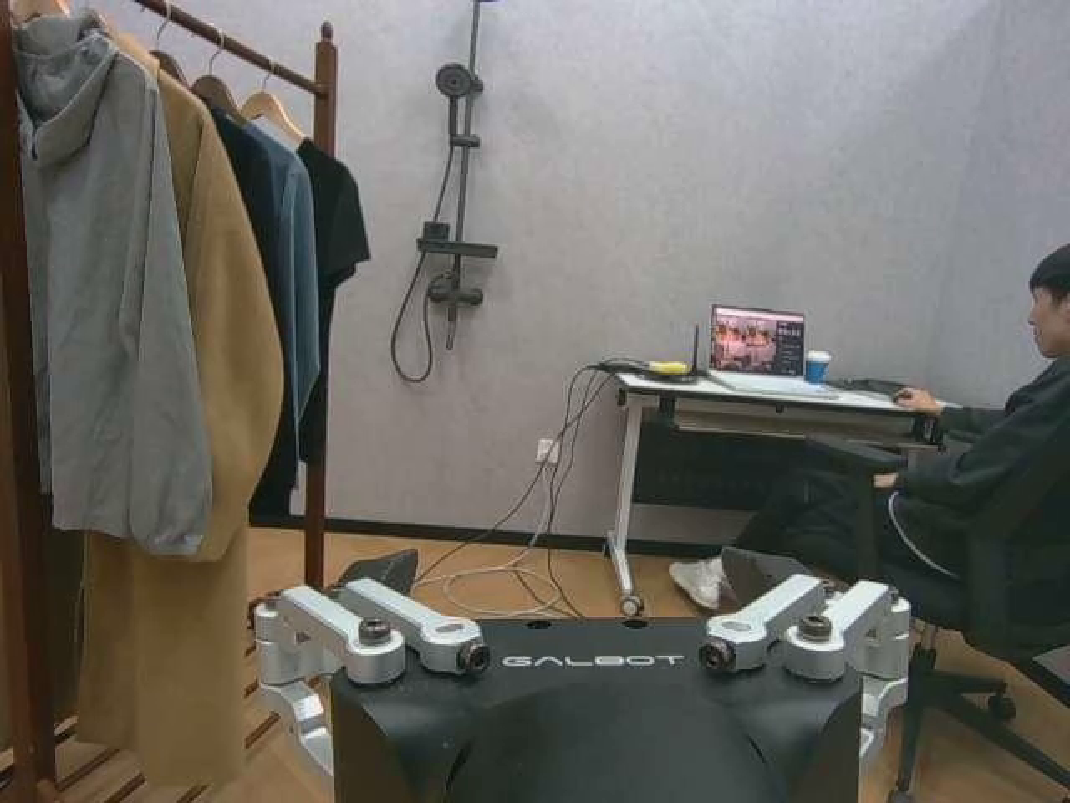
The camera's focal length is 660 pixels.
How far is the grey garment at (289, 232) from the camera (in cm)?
110.2
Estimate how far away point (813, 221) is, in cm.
236.3
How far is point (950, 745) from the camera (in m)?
1.577
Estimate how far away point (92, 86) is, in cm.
80.2
